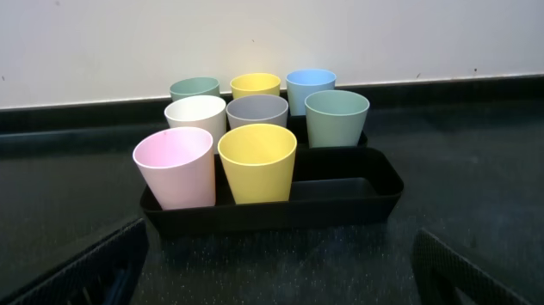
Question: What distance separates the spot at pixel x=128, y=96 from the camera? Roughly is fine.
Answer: 19 in

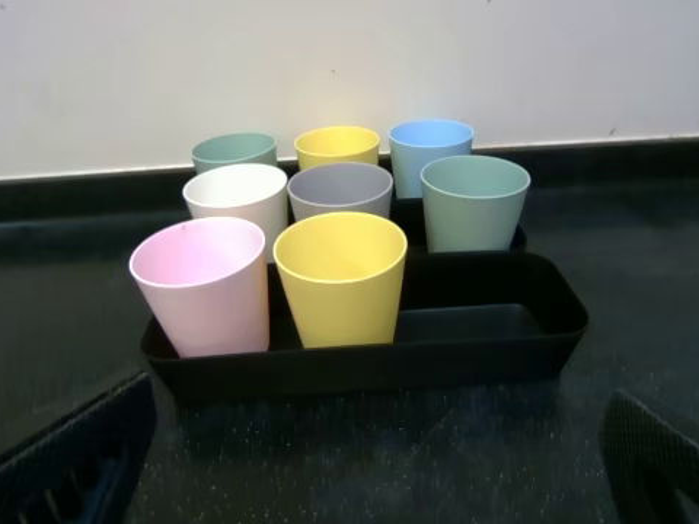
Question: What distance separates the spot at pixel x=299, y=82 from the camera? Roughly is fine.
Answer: 18 in

